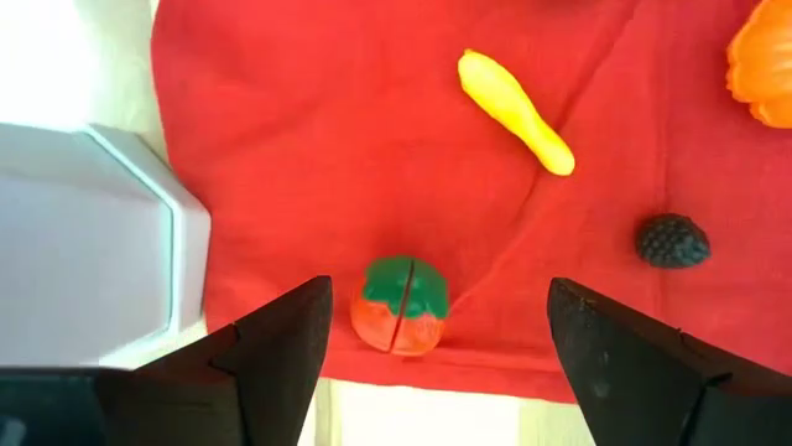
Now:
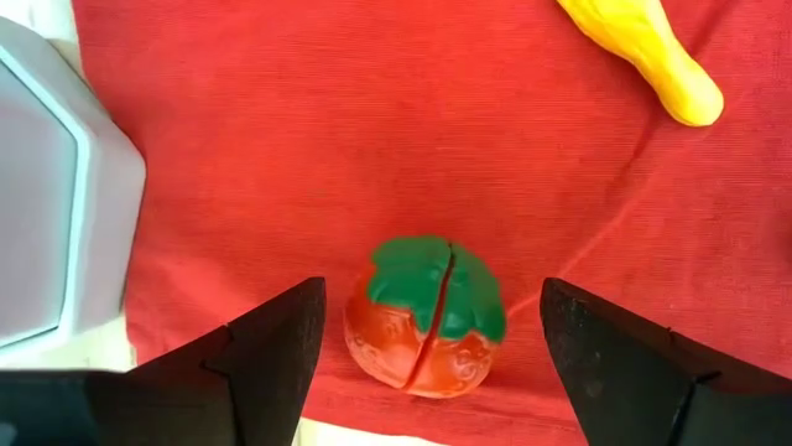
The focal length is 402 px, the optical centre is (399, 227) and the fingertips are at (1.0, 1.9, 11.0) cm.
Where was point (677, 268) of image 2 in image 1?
[562, 263]
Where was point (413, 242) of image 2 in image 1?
[389, 261]
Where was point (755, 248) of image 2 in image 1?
[608, 248]
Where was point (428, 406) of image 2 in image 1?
[411, 363]
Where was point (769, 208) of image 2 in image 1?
[613, 223]
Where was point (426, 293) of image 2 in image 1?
[396, 292]
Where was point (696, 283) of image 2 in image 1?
[575, 272]
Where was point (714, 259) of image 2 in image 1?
[584, 257]
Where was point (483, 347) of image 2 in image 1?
[433, 322]
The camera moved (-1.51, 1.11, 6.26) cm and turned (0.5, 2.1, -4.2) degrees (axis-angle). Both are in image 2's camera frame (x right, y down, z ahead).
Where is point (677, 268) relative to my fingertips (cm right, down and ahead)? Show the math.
Same point in image 1: (562, 263)
Lens distortion: small
Corrected for the turn = (562, 263) rotated by (-0.5, -2.1, 4.2) degrees = (542, 277)
Disparity in x = 542 - 677 = -135 px
Pixels from centre = 542 - 399 = 143 px
Depth = (focal length * move right - pixels from centre * move ahead) / disparity = (402 * (-1.51) - 143 * 6.26) / (-135) = (-607.02 - 895.18) / (-135) = -1502.2 / (-135) = 11.1 cm
Right of the camera = (x - centre x) * depth / focal length = (677 - 399) * 11.1 / 402 = 7.7 cm
Down from the camera = (y - centre y) * depth / focal length = (268 - 227) * 11.1 / 402 = 1.1 cm
From the fingertips = (right, down, depth) - fingertips = (7.7, 1.1, 11.1) - (1.0, 1.9, 11.0) = (6.7, -0.8, 0.1) cm
Between the fingers? no
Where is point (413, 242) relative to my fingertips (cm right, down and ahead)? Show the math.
Same point in image 1: (389, 261)
Lens distortion: small
Corrected for the turn = (389, 261) rotated by (-0.5, -2.1, 4.2) degrees = (372, 263)
Disparity in x = 372 - 413 = -41 px
Pixels from centre = 372 - 399 = -27 px
Depth = (focal length * move right - pixels from centre * move ahead) / disparity = (402 * (-1.51) - (-27) * 6.26) / (-41) = (-607.02 - (-169.02)) / (-41) = -438 / (-41) = 10.7 cm
Right of the camera = (x - centre x) * depth / focal length = (413 - 399) * 10.7 / 402 = 0.4 cm
Down from the camera = (y - centre y) * depth / focal length = (242 - 227) * 10.7 / 402 = 0.4 cm
From the fingertips = (right, down, depth) - fingertips = (0.4, 0.4, 10.7) - (1.0, 1.9, 11.0) = (-0.6, -1.5, -0.3) cm
Between the fingers? maybe
